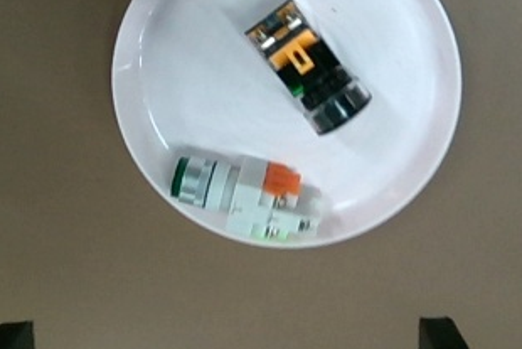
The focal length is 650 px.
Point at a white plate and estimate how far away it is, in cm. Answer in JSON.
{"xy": [192, 86], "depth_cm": 35.9}
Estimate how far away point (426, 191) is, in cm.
37.3
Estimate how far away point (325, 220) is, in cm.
36.8
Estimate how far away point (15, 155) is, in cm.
38.5
